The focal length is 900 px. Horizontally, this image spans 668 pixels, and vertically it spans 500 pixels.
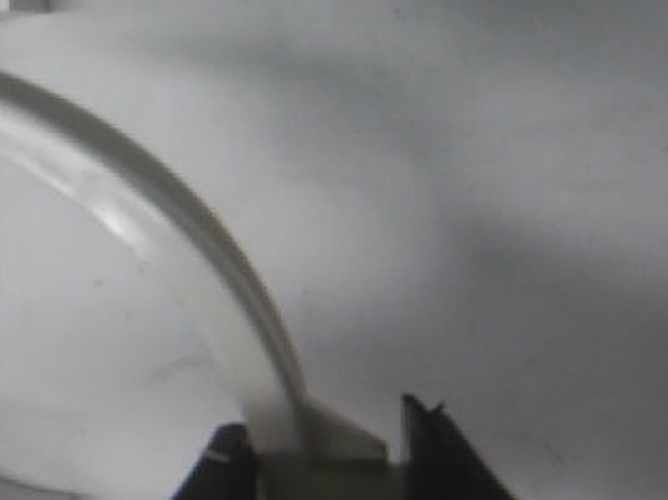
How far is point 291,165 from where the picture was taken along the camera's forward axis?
19.5 cm

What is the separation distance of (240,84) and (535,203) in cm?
6.8

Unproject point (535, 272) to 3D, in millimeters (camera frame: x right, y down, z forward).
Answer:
(44, 5, 197)

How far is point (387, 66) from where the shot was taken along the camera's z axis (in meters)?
0.190

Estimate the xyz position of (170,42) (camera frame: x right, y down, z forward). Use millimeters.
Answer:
(-35, -44, 190)

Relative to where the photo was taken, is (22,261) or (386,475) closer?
(386,475)

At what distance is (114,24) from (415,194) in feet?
0.242

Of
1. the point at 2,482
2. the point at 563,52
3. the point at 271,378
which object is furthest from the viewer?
the point at 2,482

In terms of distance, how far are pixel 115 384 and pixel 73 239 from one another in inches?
1.35

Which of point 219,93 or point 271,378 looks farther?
point 219,93

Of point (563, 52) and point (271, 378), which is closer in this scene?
point (271, 378)

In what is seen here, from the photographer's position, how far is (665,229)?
19.4 cm

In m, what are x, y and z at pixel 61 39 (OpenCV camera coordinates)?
(-0.058, -0.045, 0.191)

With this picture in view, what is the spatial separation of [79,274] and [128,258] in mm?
12

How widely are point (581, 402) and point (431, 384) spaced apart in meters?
0.033

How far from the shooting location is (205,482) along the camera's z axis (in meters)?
0.095

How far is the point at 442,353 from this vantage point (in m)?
0.202

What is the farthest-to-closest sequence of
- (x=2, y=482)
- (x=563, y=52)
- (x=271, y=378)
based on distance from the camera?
(x=2, y=482) → (x=563, y=52) → (x=271, y=378)

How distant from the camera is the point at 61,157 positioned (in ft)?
0.328

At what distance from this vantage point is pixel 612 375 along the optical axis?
7.92 inches

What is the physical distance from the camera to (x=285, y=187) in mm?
196

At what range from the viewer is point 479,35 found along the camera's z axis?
7.41 inches

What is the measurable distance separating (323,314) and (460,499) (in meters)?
0.112
